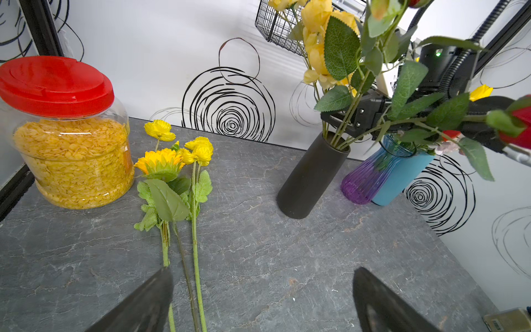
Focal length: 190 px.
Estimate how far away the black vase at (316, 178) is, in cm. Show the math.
True span ≈ 7.9 cm
Edges: (296, 165), (327, 186)
Span in pixels = √((327 - 296)² + (186 - 165)²) = 37 px
Distance = focal length · true span / span in pixels = 190 · 7.9 / 37 = 40.6 cm
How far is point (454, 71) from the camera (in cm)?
27.4
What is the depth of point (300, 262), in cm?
40.9
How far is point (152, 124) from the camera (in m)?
0.445
